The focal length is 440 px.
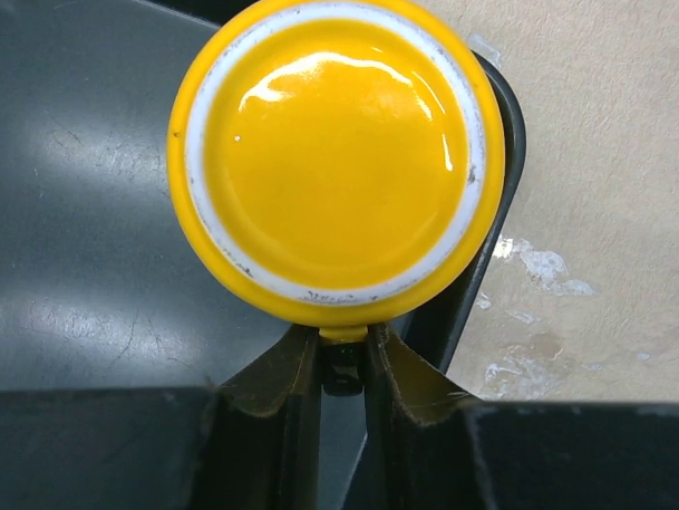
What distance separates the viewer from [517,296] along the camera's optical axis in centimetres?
18.9

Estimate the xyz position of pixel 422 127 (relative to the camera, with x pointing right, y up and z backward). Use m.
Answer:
(0.020, 0.030, -0.104)

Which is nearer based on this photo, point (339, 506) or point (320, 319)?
point (320, 319)

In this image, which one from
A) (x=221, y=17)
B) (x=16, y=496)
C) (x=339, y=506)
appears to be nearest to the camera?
(x=16, y=496)

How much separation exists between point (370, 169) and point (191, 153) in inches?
1.62

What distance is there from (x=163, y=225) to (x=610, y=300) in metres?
0.197

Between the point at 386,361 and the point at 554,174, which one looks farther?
the point at 554,174

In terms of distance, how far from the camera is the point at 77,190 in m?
0.187

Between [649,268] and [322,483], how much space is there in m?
0.174

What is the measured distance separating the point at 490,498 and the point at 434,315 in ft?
0.498

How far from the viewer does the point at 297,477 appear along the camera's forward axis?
0.220 feet

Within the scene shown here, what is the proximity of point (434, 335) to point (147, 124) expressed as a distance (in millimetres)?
147

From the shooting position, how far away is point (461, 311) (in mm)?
166

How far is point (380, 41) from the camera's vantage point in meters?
0.102

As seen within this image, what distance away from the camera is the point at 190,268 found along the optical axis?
18.9cm

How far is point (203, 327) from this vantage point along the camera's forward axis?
0.192 metres

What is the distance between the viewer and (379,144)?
105 millimetres

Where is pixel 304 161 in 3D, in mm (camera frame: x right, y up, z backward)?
(-8, 22, -104)

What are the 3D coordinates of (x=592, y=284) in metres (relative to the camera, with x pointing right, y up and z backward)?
(0.111, -0.013, -0.188)

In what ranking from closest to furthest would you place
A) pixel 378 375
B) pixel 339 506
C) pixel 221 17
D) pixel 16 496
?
pixel 16 496 < pixel 378 375 < pixel 221 17 < pixel 339 506

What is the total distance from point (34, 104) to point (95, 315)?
92 millimetres

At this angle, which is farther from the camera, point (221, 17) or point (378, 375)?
point (221, 17)

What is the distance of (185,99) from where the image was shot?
0.100 m
